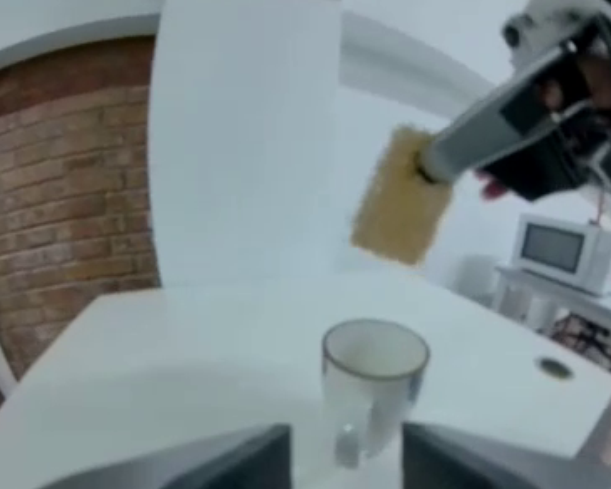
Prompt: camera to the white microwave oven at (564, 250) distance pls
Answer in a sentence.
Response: The depth is 65 centimetres.

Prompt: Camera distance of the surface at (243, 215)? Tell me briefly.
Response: Roughly 57 centimetres.

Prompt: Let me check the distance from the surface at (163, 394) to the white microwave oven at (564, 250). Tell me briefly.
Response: 118 centimetres

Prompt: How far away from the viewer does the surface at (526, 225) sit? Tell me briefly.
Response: 82 centimetres or so.

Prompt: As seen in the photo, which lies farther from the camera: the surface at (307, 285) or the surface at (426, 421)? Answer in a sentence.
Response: The surface at (307, 285) is the more distant one.

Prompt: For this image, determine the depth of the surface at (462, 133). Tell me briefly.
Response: Looks like 11 centimetres.

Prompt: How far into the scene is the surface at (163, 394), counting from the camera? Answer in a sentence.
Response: Its depth is about 22 centimetres.

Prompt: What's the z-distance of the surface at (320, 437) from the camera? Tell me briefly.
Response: About 17 centimetres from the camera.

